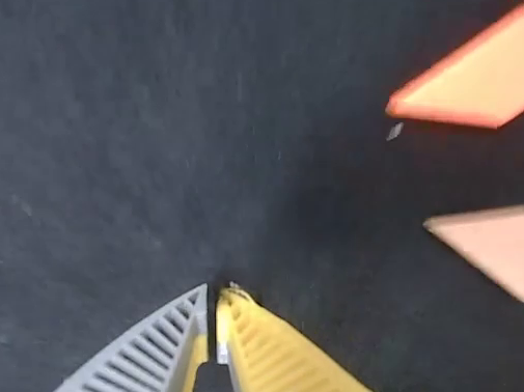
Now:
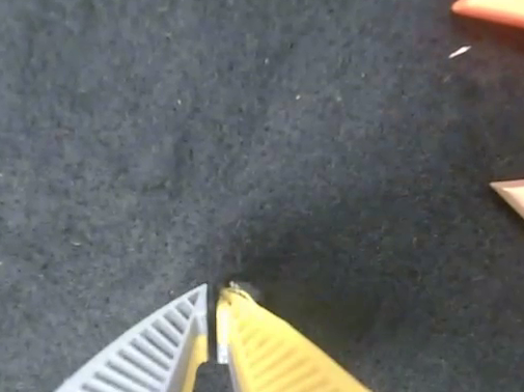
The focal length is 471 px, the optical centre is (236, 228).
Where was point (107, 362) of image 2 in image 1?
on the gripper
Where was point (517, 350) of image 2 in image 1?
[448, 337]
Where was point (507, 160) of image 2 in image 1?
[436, 205]
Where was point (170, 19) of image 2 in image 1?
[180, 115]
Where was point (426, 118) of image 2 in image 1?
[374, 178]
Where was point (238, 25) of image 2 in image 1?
[231, 118]
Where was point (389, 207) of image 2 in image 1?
[348, 241]
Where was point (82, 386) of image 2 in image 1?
on the gripper
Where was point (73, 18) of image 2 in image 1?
[108, 117]
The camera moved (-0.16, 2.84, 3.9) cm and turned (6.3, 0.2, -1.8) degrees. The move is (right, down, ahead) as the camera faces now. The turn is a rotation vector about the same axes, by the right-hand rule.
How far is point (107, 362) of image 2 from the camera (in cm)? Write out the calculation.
Match in image 1: it moves with the camera, so can't triangulate
Depth by eye ~ 9.6 cm
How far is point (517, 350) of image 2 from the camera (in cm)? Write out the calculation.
Match in image 1: (448, 337)
Lens distortion: small
With the camera's turn undone = (448, 337) rotated by (-6.3, -0.2, 1.8) degrees = (449, 400)
Parallax in x = 449 - 517 = -68 px
Pixels from centre = 449 - 236 = 213 px
Depth = (focal length * move right - pixels from centre * move ahead) / parallax = (471 * (-0.16) - 213 * 3.9) / (-68) = (-75.36 - 830.7) / (-68) = -906.06 / (-68) = 13.3 cm
